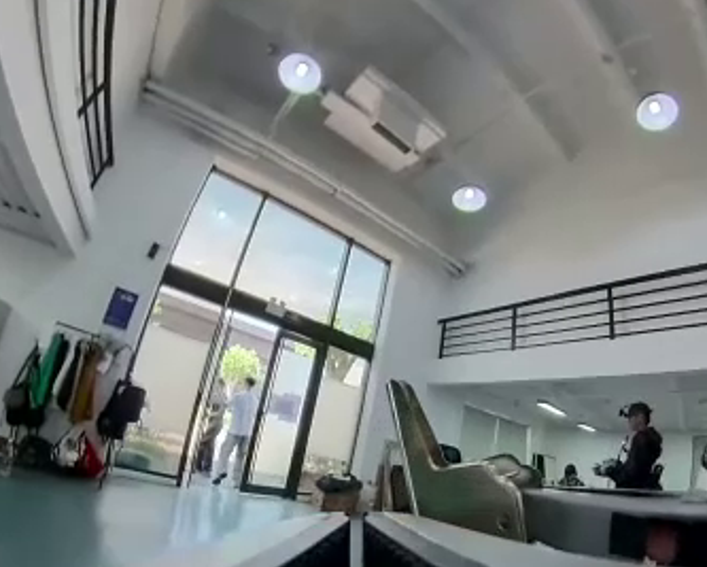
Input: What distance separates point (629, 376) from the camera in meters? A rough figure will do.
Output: 3.2 meters.
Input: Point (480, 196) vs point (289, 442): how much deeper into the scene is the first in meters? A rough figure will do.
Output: 0.7 meters.
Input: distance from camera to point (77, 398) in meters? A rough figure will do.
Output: 2.5 meters.
